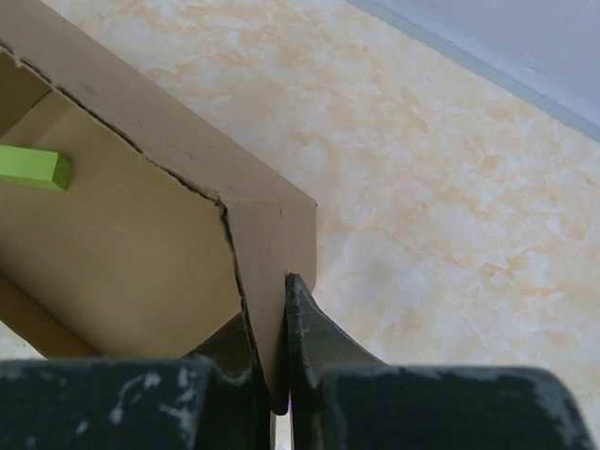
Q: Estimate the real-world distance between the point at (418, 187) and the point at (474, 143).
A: ~75mm
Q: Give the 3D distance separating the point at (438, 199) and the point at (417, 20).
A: ~192mm
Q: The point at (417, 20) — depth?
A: ~415mm
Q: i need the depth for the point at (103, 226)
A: ~330mm
